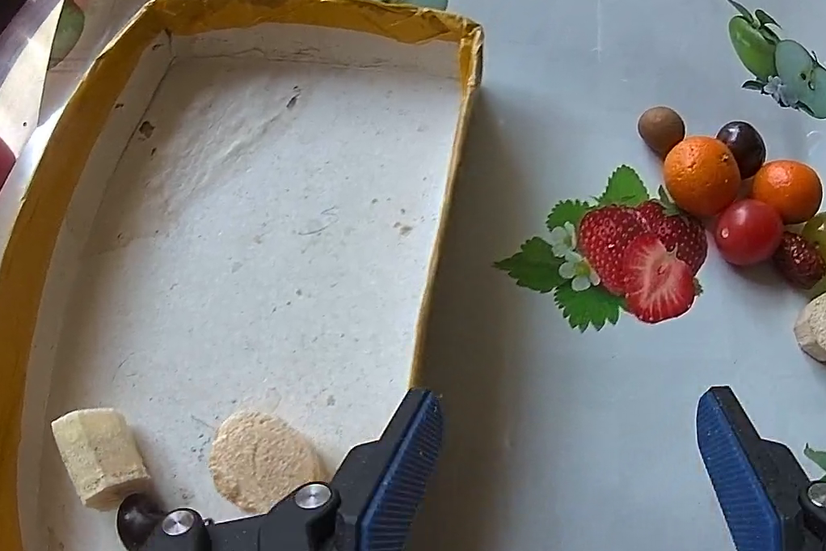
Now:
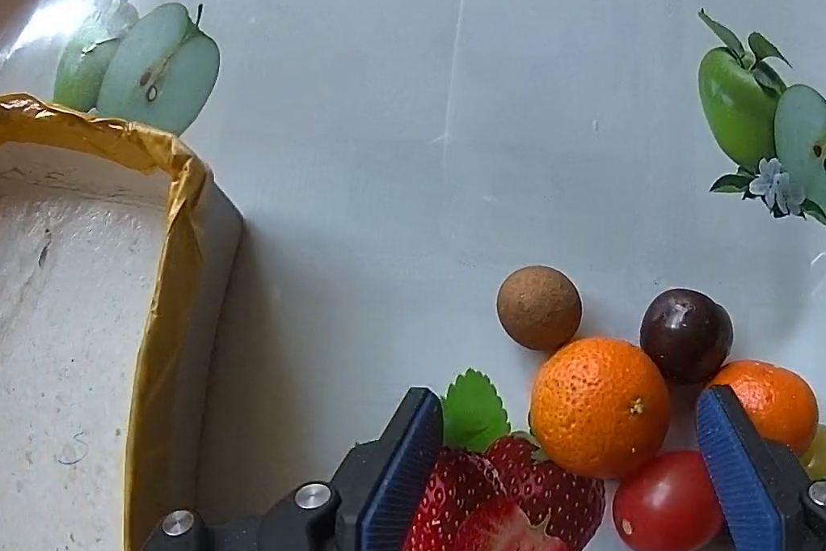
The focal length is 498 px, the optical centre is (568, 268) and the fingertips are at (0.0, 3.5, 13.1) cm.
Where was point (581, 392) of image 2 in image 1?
[689, 158]
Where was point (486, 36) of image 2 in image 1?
out of view
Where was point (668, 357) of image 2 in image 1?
[733, 154]
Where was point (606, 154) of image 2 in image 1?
[684, 64]
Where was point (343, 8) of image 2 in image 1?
out of view
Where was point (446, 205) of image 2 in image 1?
[601, 82]
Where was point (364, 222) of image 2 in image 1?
[554, 87]
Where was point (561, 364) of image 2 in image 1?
[680, 145]
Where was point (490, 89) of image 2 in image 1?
[620, 25]
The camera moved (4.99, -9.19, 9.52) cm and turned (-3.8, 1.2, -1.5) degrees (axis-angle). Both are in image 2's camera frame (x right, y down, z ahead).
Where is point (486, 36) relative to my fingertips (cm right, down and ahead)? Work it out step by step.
Match in image 1: out of view, so can't triangulate
Estimated depth ≈ 14.5 cm
Right of the camera ≈ -2.6 cm
Down from the camera ≈ -7.4 cm
From the fingertips = (right, down, depth) - fingertips = (-2.6, -7.4, 14.5) - (0.0, 3.5, 13.1) = (-2.6, -10.9, 1.4) cm
Is that point where the fingertips would close? no
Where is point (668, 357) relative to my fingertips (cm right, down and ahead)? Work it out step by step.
Match in image 1: (733, 154)
Lens distortion: small
Without the rotation = (733, 154) rotated by (3.8, -1.2, 1.5) degrees = (728, 124)
Parallax in y = 124 - 357 = -233 px
Pixels from centre = 124 - 268 = -144 px
Depth = (focal length × move down - pixels from centre × move ahead) / parallax = (498 × (-9.19) - (-144) × 9.52) / (-233) = (-4576.62 - (-1370.88)) / (-233) = -3205.74 / (-233) = 13.8 cm
Right of the camera = (x - centre x) × depth / focal length = (668 - 568) × 13.8 / 498 = 2.8 cm
Down from the camera = (y - centre y) × depth / focal length = (357 - 268) × 13.8 / 498 = 2.5 cm
From the fingertips = (right, down, depth) - fingertips = (2.8, 2.5, 13.8) - (0.0, 3.5, 13.1) = (2.8, -1.0, 0.7) cm
Is that point where the fingertips would close? maybe
